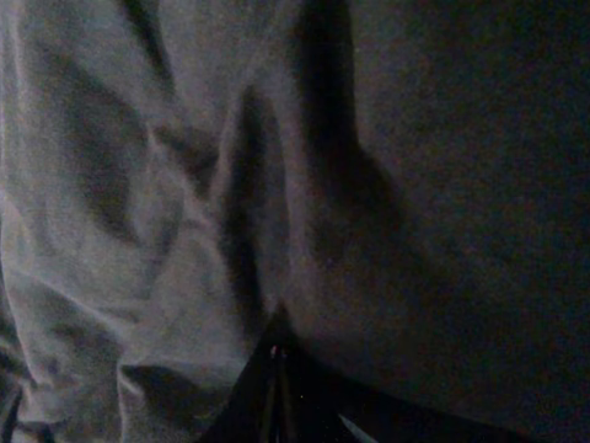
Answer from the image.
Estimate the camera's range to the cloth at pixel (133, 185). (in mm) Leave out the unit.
103
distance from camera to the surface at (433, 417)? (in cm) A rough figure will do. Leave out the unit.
8
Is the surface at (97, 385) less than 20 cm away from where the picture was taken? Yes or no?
yes
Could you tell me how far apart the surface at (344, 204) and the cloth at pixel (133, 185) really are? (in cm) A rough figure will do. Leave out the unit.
6
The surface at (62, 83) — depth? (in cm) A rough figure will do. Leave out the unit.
10
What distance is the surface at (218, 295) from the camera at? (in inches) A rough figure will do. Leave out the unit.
4
